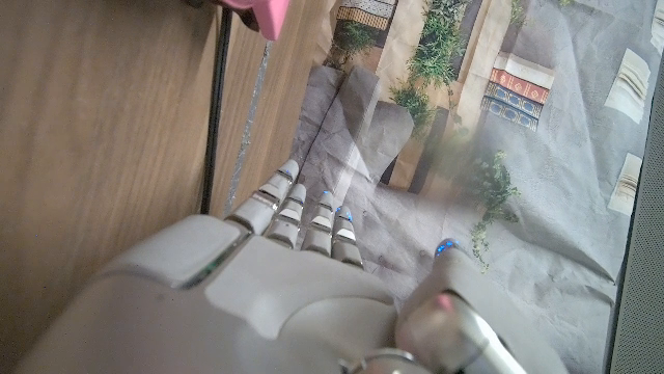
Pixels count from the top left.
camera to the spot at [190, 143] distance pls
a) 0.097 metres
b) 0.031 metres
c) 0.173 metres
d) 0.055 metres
c) 0.173 metres
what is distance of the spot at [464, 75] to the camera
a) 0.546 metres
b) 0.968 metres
a) 0.546 metres
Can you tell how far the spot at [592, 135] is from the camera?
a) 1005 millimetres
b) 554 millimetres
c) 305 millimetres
b) 554 millimetres
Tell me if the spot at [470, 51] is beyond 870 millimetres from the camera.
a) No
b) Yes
a) No
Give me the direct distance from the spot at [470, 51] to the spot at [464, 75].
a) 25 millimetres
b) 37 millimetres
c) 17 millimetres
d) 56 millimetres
d) 56 millimetres
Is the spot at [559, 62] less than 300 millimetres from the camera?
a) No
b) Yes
a) No
